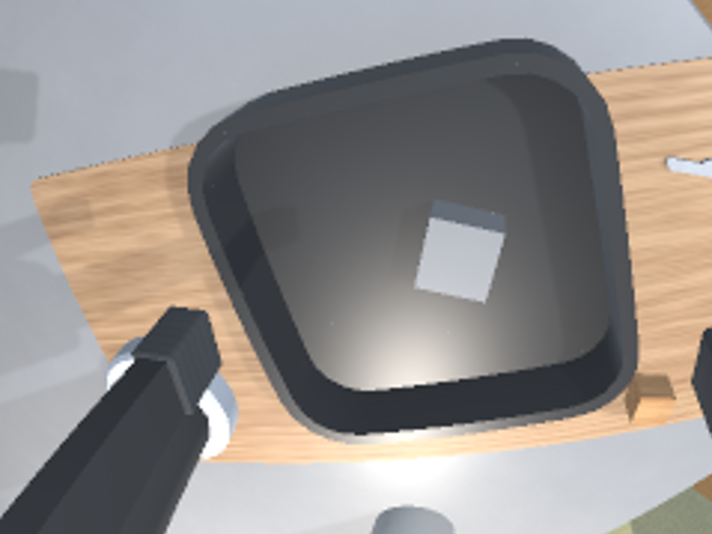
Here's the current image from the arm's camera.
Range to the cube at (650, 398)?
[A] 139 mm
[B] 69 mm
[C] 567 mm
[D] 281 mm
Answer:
[D] 281 mm
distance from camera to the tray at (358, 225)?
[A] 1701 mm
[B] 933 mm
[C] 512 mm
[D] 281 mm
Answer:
[D] 281 mm
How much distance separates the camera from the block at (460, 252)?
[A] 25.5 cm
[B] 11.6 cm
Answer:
[A] 25.5 cm
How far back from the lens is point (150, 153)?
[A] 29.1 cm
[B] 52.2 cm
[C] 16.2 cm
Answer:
[A] 29.1 cm
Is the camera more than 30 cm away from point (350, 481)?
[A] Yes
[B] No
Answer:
[A] Yes
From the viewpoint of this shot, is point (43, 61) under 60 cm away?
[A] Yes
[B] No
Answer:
[A] Yes
